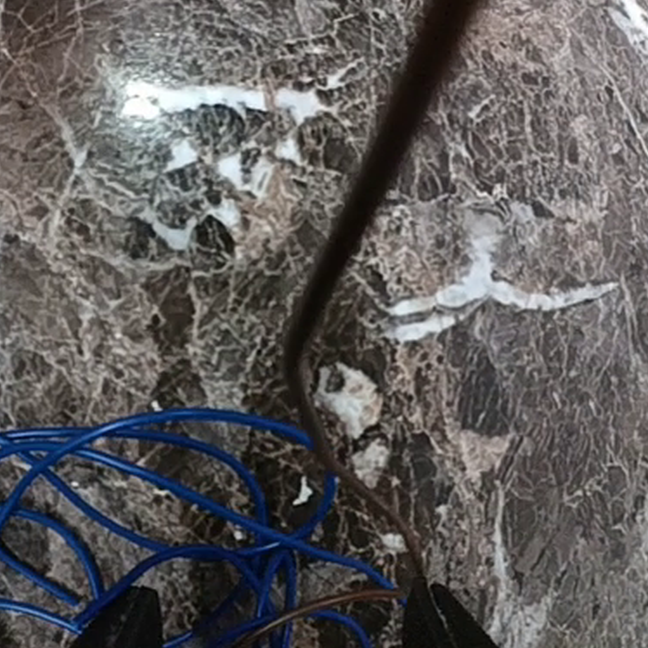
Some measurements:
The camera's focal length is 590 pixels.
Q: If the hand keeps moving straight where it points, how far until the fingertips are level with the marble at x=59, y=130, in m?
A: Still 0.059 m.
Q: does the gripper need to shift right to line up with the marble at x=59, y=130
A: No
